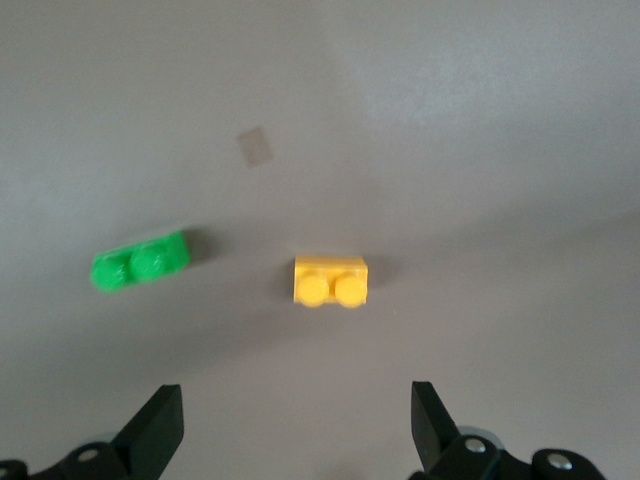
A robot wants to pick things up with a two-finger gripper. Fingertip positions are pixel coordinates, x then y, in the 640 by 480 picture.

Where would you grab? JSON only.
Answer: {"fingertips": [[134, 231], [152, 286]]}

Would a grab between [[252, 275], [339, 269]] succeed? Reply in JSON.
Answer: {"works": false, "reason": "finger_hits_object"}

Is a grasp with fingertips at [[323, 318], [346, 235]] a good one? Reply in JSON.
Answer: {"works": true}

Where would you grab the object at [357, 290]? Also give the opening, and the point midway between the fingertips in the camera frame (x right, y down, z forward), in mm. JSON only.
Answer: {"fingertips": [[328, 304], [331, 251]], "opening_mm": 50, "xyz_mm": [6, 30, 347]}

